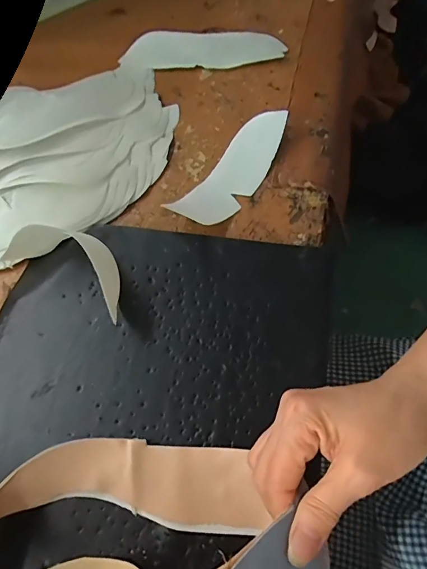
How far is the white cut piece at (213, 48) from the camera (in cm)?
52.9
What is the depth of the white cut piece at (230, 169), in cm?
43.2
